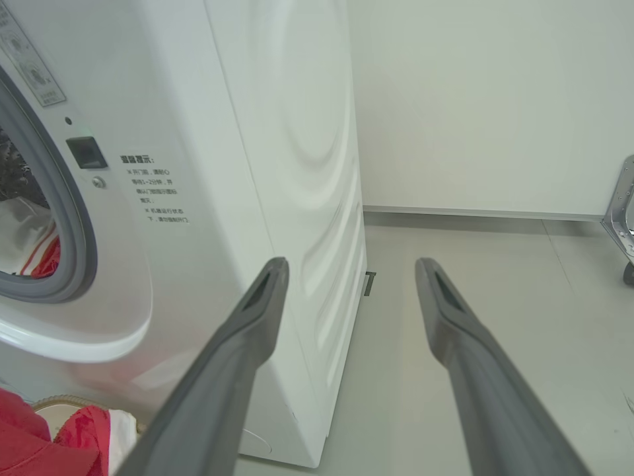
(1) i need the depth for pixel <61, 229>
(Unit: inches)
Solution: 11
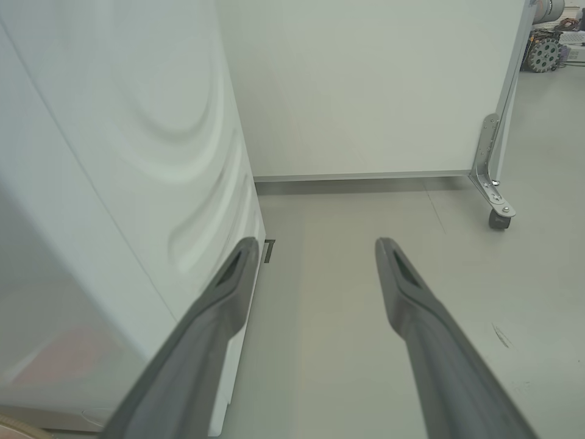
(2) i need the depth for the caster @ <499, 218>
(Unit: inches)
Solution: 27
